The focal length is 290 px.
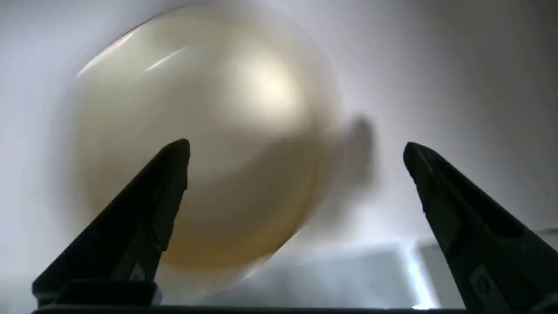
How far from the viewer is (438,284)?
525 millimetres

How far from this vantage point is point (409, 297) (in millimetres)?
527

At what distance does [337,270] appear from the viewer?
0.542 meters

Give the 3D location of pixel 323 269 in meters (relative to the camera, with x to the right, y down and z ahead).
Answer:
(0.085, 0.216, 0.544)

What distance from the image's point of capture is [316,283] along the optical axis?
21.40 inches

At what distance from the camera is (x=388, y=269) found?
1.754ft

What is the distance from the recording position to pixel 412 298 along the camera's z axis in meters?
0.526

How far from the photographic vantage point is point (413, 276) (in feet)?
1.736

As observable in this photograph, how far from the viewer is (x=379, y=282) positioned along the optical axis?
1.752 feet

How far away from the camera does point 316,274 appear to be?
0.545 m

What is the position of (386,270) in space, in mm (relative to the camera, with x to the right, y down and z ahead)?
(204, 215, 535)
